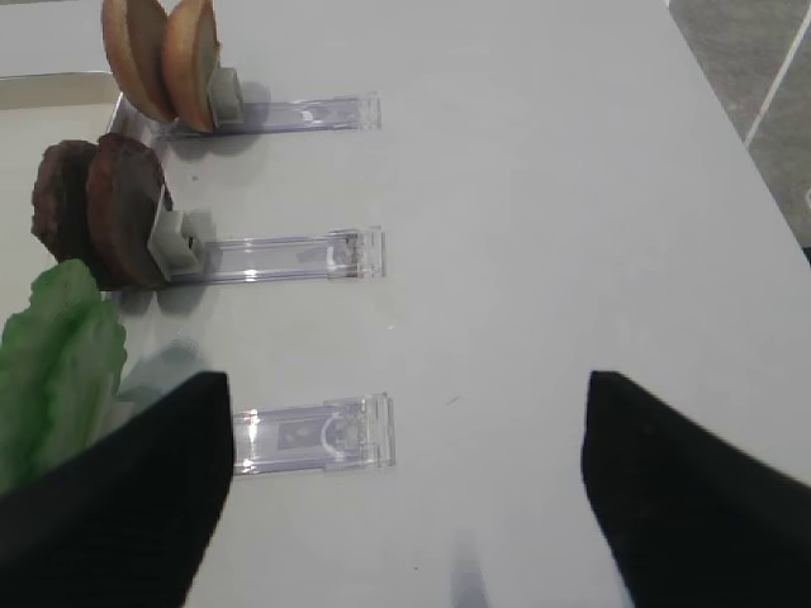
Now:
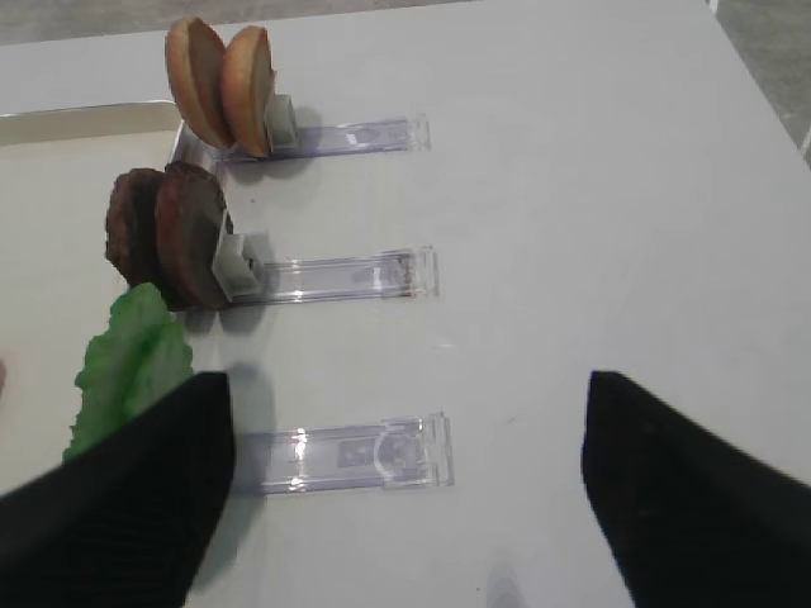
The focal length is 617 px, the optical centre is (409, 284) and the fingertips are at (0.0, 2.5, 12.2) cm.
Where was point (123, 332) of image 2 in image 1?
[46, 310]
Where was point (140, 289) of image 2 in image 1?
[66, 265]
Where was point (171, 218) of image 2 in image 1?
[104, 193]
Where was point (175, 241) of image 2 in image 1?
[108, 217]
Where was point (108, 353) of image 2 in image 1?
[28, 332]
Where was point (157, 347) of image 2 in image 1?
[84, 326]
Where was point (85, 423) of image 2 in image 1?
[2, 405]
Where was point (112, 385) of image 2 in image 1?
[32, 365]
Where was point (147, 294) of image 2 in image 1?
[74, 271]
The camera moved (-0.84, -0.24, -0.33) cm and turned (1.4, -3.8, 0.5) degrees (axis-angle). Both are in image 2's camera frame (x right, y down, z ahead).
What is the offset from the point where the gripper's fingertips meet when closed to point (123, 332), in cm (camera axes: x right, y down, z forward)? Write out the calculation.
Same point in image 1: (46, 310)
Lens distortion: small
Without the rotation = (46, 310) rotated by (-1.4, 3.8, -0.5) degrees = (99, 327)
Parallax in x = 99 − 123 = -24 px
Pixels from centre = 99 − 409 = -310 px
Depth = (focal length × move right − pixels from centre × move ahead) / parallax = (617 × (-0.84) − (-310) × (-0.33)) / (-24) = (-518.28 − 102.3) / (-24) = -620.58 / (-24) = 25.9 cm
Right of the camera ≈ -11.8 cm
Down from the camera ≈ 2.0 cm
From the fingertips = (right, down, depth) − fingertips = (-11.8, 2.0, 25.9) − (0.0, 2.5, 12.2) = (-11.8, -0.5, 13.7) cm
Between the fingers? no
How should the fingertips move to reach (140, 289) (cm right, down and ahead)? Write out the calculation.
Same point in image 1: (66, 265)
Lens distortion: small
Without the rotation = (66, 265) rotated by (-1.4, 3.8, -0.5) degrees = (118, 283)
Parallax in x = 118 − 140 = -22 px
Pixels from centre = 118 − 409 = -291 px
Depth = (focal length × move right − pixels from centre × move ahead) / parallax = (617 × (-0.84) − (-291) × (-0.33)) / (-22) = (-518.28 − 96.03) / (-22) = -614.31 / (-22) = 27.9 cm
Right of the camera = (x − centre x) × depth / focal length = (140 − 409) × 27.9 / 617 = -12.2 cm
Down from the camera = (y − centre y) × depth / focal length = (289 − 284) × 27.9 / 617 = 0.2 cm
From the fingertips = (right, down, depth) − fingertips = (-12.2, 0.2, 27.9) − (0.0, 2.5, 12.2) = (-12.2, -2.3, 15.7) cm
Between the fingers? no
